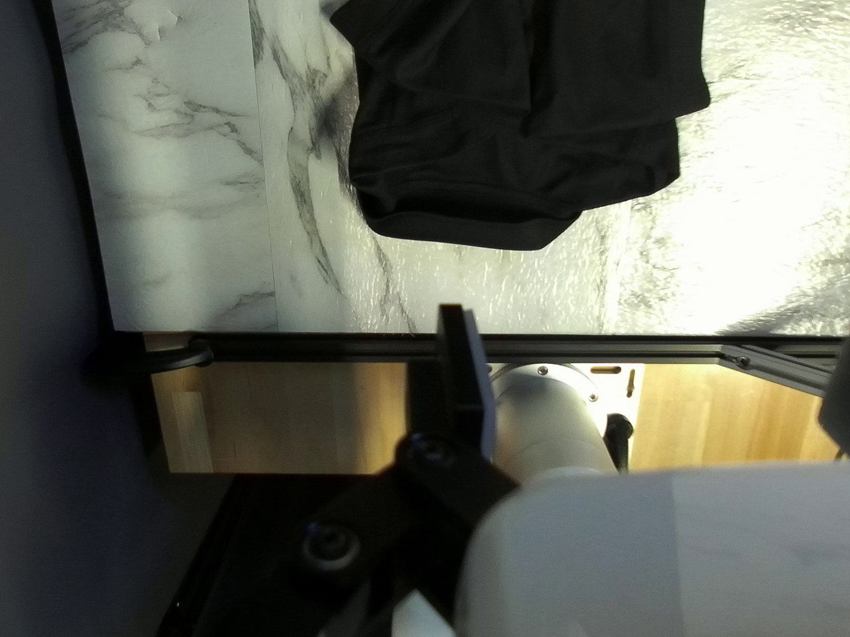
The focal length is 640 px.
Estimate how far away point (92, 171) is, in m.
0.551
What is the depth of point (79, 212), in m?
0.570
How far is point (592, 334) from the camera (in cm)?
58.1
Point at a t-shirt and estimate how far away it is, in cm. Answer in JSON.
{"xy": [528, 94], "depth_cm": 48.0}
